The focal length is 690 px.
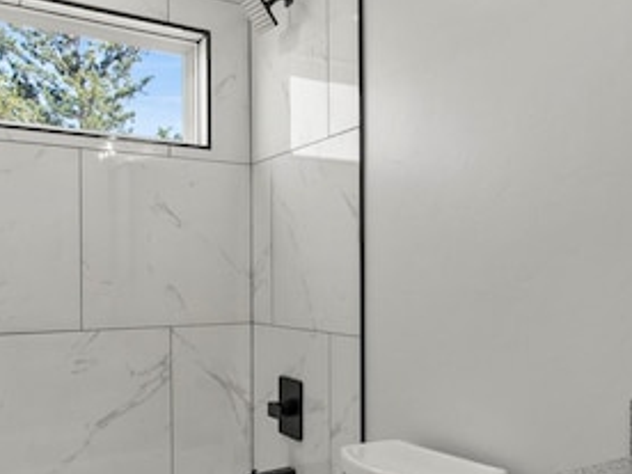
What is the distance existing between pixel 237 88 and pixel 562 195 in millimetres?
1706

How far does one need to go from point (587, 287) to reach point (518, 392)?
31 cm

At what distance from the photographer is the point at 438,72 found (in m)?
1.78

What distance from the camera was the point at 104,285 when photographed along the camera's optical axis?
253 cm

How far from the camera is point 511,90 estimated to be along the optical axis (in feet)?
5.04

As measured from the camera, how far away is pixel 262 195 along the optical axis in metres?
2.72

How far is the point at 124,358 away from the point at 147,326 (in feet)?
0.45

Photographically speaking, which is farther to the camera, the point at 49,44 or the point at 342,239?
the point at 49,44

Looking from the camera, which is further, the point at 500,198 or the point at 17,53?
the point at 17,53

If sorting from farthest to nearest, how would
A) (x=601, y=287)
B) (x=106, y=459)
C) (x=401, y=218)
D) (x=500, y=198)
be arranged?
(x=106, y=459) → (x=401, y=218) → (x=500, y=198) → (x=601, y=287)

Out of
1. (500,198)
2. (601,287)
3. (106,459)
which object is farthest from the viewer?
(106,459)

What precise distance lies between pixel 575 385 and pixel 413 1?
1.12 m

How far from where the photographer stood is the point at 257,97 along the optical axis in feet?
9.15

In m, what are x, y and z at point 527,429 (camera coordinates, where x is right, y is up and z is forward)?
(0.47, -0.43, 1.46)

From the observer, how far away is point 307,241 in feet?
7.82

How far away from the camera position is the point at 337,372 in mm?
2193

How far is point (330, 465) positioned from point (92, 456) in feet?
2.84

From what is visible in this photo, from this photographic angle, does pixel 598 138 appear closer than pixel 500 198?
Yes

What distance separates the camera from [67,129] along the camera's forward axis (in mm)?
2540

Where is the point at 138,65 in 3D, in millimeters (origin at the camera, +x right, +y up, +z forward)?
(-651, 642, 2766)

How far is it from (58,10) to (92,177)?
0.59 m

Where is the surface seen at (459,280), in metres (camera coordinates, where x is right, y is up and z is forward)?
(0.36, -0.11, 1.69)

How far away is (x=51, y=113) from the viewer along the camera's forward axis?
102 inches
